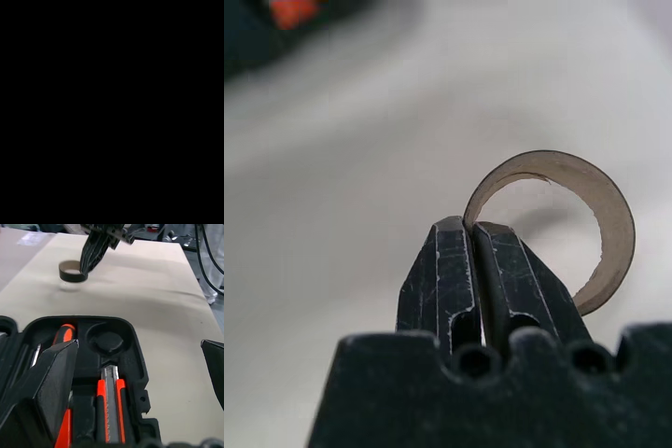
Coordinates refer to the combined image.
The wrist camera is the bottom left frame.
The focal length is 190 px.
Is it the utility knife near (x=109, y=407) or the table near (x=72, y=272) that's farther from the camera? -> the table
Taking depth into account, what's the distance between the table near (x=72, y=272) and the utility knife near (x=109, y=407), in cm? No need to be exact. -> 29 cm
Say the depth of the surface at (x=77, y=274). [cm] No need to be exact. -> 36 cm
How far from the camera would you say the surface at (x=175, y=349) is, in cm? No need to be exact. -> 25 cm
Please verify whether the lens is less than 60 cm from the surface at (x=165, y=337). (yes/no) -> yes
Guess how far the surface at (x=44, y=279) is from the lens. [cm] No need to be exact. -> 37 cm
